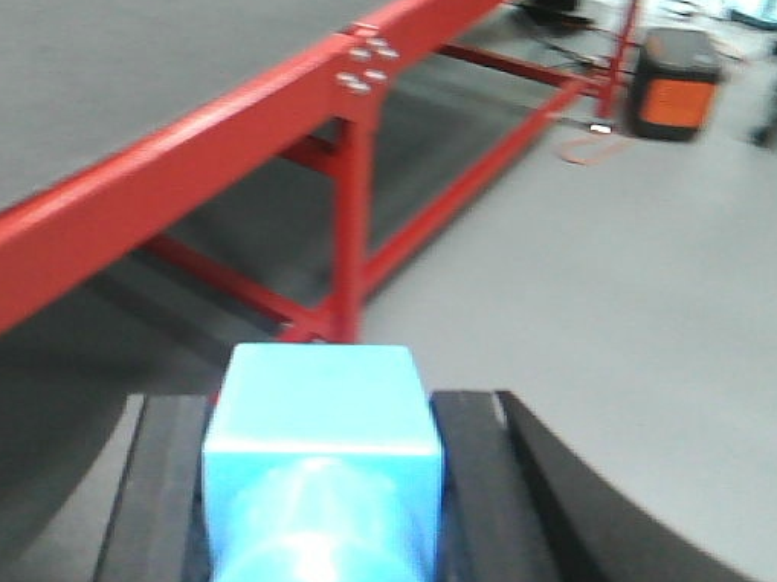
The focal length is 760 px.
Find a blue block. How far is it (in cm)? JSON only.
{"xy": [322, 452], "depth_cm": 9.9}
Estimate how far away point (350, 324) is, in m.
1.40
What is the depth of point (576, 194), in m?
2.06
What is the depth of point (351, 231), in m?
1.26
